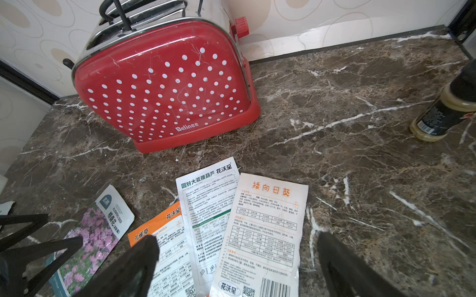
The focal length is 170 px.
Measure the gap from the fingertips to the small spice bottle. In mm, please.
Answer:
306 millimetres.
